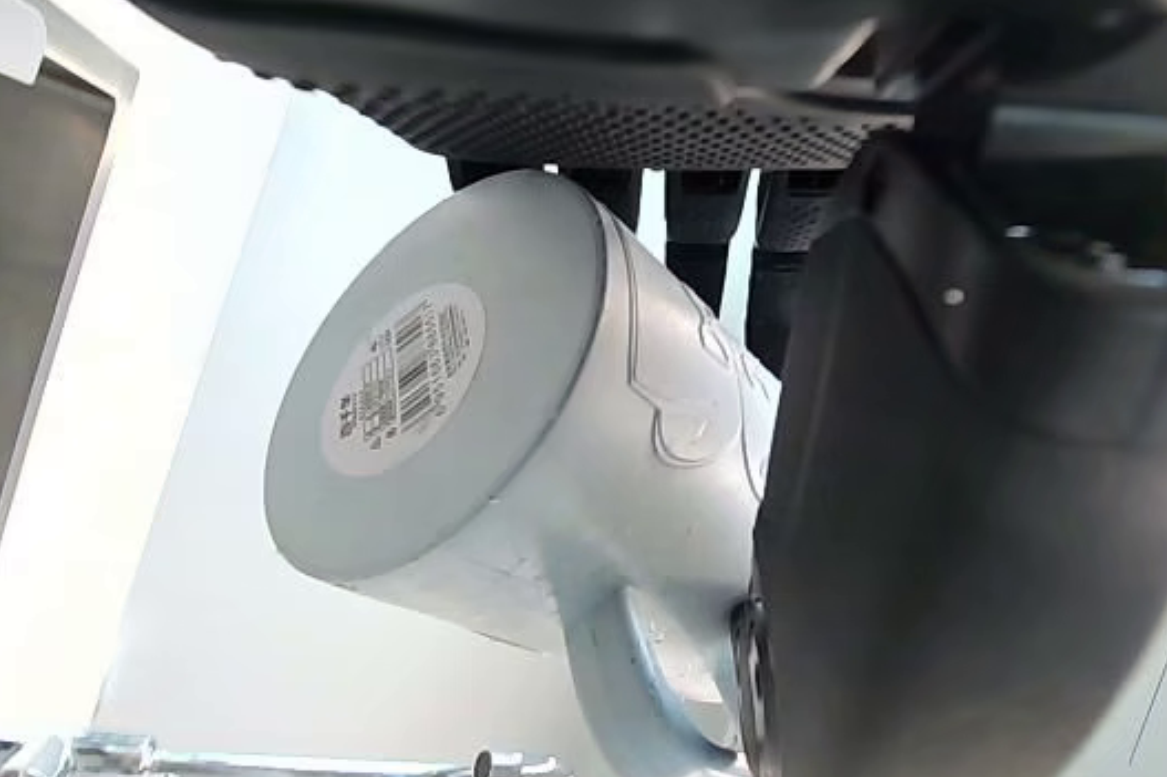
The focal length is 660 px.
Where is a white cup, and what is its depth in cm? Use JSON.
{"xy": [521, 439], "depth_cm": 7.3}
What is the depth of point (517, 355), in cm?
8.0
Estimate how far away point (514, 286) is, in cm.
8.7
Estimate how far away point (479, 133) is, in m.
0.084
